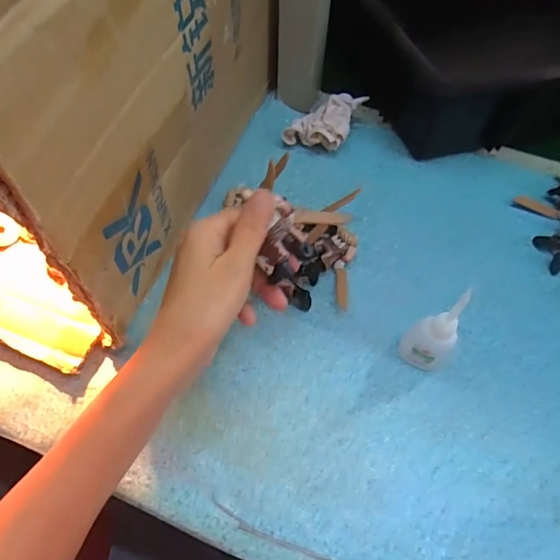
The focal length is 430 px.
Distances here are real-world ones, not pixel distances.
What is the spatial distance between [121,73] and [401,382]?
0.275 metres

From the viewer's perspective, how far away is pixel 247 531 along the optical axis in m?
0.278

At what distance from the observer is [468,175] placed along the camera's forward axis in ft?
1.424

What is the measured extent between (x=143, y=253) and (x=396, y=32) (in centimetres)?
30.8

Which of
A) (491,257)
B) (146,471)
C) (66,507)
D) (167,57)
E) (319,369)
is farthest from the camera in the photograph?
(491,257)

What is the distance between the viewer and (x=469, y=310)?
1.187ft

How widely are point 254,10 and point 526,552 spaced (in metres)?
0.450

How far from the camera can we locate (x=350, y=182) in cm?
42.7

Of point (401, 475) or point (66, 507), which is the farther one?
point (401, 475)

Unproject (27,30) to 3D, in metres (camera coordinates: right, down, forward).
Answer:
(-0.098, -0.097, 0.169)

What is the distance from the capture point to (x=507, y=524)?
0.282 m

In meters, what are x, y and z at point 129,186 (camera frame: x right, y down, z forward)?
(-0.094, -0.058, 0.271)

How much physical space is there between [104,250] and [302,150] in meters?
0.250

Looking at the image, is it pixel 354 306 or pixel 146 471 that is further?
pixel 354 306

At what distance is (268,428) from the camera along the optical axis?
30.9 centimetres

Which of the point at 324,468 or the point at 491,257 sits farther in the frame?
the point at 491,257

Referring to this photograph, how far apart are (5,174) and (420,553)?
1.013 feet

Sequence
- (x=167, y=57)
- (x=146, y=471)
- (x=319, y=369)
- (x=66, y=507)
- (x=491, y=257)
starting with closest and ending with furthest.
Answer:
(x=66, y=507)
(x=167, y=57)
(x=146, y=471)
(x=319, y=369)
(x=491, y=257)

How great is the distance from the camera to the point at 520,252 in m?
0.391

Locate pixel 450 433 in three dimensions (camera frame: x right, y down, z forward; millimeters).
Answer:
(122, 110, 312)

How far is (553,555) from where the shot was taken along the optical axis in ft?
0.891

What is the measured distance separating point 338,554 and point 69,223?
0.829 feet

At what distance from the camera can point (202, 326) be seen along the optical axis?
9.09 inches
